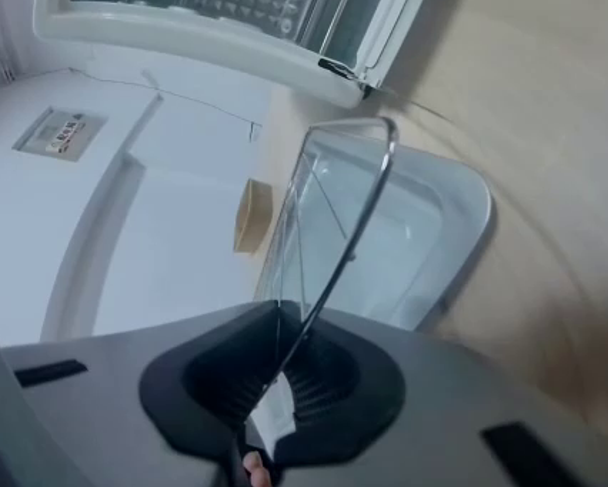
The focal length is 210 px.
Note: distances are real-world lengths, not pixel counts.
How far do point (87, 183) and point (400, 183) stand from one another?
52.31 inches

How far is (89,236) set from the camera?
0.809 meters

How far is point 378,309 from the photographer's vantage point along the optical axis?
14.5 centimetres

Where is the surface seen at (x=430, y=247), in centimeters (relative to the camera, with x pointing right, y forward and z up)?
(6.7, 11.0, -0.4)

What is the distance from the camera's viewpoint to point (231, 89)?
1267 millimetres

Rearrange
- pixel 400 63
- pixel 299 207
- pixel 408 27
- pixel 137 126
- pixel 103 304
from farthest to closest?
pixel 137 126, pixel 103 304, pixel 299 207, pixel 400 63, pixel 408 27

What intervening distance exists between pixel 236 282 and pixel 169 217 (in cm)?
51.8

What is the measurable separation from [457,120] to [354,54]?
91 mm

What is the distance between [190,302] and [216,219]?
48.6cm

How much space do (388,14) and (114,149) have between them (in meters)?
1.434

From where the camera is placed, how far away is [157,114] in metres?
1.145

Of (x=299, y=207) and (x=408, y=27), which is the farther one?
(x=299, y=207)

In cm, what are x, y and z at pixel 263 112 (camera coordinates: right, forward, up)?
(-31.1, 146.5, 102.7)

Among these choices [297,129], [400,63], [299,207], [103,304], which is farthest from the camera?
[103,304]

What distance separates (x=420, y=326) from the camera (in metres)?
0.121

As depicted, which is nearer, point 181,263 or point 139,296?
point 139,296

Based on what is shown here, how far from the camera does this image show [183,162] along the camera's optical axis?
114.4cm

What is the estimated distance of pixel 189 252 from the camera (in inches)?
41.34

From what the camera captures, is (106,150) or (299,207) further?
(106,150)

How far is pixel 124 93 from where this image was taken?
3.338 feet

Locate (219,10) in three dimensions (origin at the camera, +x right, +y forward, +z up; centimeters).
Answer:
(-12.2, 19.0, 34.4)

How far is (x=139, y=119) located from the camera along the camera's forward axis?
1014 mm

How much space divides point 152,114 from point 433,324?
5.863 ft
